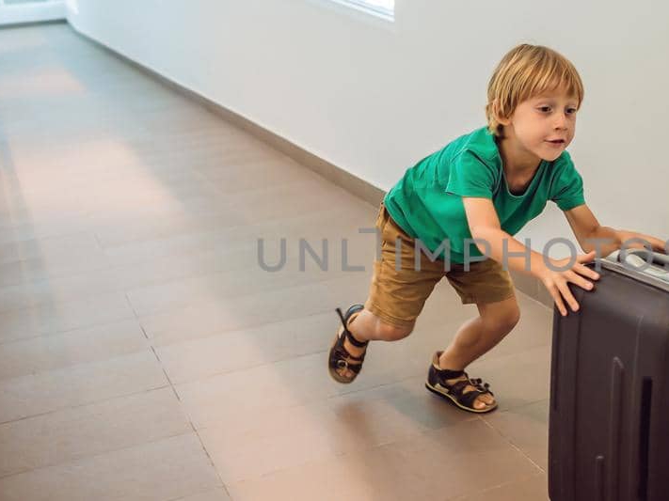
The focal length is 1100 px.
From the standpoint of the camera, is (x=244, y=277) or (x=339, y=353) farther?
(x=244, y=277)

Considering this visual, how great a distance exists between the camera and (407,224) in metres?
2.36

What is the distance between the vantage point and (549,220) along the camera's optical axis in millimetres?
3110

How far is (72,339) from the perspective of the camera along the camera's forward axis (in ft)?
10.3

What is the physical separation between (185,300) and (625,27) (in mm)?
1557

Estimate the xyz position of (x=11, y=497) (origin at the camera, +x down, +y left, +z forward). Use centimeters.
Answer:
(50, 64, 231)

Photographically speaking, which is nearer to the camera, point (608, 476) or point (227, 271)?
point (608, 476)

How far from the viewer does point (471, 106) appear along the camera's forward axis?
3432 millimetres

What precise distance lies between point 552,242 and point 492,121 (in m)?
1.06

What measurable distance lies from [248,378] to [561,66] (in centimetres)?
127

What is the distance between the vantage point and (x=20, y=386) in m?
2.86

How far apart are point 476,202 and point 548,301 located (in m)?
1.27

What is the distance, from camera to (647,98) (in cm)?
254

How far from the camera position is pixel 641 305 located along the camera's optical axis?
1.64m

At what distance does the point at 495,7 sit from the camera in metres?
3.23

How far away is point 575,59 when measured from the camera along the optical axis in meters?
2.84

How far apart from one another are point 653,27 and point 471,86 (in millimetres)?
990

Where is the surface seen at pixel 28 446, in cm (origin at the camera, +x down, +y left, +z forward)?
(43, 67, 253)

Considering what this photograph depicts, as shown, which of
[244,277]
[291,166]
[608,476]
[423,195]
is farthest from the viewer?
[291,166]

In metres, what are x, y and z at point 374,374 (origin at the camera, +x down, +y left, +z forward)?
(0.32, -0.10, 2.81)

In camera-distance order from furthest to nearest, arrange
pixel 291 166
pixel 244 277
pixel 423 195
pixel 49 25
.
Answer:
1. pixel 49 25
2. pixel 291 166
3. pixel 244 277
4. pixel 423 195

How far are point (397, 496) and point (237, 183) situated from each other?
2741mm

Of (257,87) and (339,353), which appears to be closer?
(339,353)
